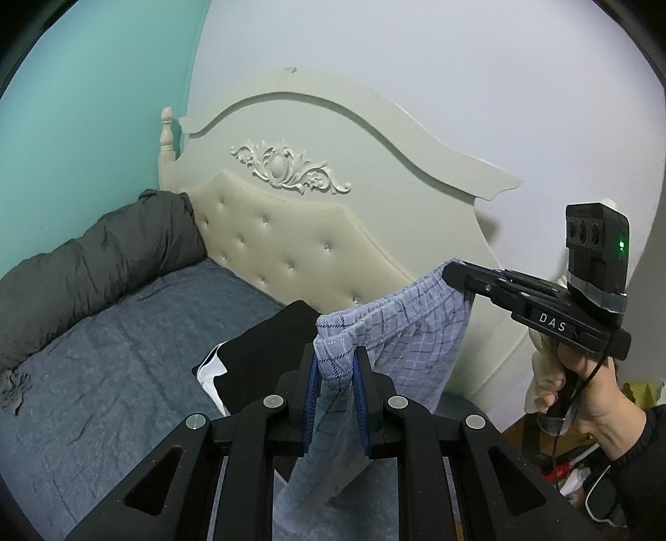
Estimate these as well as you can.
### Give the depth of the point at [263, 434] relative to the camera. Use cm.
Its depth is about 6.4 cm.

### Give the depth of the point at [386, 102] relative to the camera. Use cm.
Its depth is about 36.7 cm.

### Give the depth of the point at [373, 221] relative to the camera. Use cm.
Its depth is about 50.5 cm.

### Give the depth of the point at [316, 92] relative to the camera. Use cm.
Its depth is about 41.6 cm.

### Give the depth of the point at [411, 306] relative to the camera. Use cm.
Its depth is about 17.8 cm.

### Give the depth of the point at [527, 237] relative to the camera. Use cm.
Its depth is about 42.6 cm.

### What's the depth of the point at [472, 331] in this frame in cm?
I'd estimate 48.8 cm.

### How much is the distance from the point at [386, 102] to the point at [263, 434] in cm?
Looks like 48.8 cm.

